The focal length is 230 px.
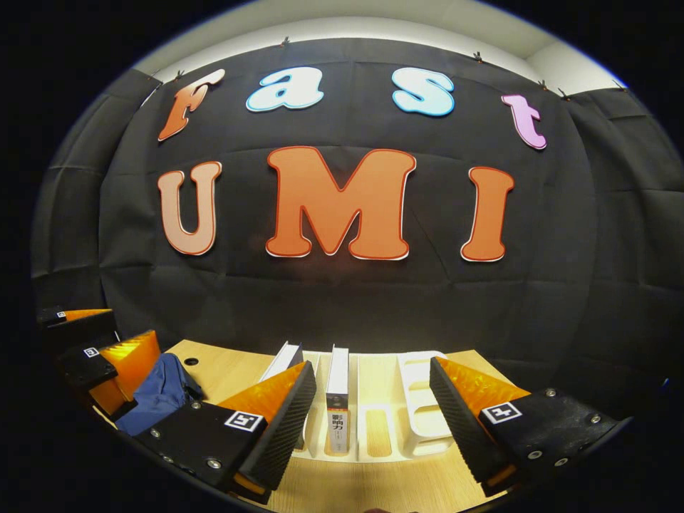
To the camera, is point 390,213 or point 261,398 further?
point 390,213

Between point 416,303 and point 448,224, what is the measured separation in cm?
25.3

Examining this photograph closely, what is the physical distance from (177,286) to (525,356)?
1.287m

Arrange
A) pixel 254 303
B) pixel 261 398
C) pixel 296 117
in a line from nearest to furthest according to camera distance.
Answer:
pixel 261 398, pixel 296 117, pixel 254 303

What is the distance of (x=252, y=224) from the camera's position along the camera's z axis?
549 millimetres

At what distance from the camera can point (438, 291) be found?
0.566 metres

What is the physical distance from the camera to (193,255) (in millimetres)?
581

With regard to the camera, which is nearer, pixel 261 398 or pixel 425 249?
pixel 261 398

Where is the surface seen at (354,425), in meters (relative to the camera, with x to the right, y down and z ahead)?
(0.016, 0.431, 0.383)

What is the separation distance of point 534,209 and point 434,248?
1.280 feet

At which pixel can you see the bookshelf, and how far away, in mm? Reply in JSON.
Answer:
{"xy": [422, 410], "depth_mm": 306}

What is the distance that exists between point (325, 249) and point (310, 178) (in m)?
0.197

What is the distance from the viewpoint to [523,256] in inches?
21.02

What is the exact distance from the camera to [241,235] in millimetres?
558

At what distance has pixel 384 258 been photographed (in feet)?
1.787

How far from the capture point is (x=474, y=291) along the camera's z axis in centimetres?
56.1

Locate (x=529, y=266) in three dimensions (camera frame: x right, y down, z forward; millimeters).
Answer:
(580, 30, 538)

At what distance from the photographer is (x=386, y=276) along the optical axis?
0.563 metres
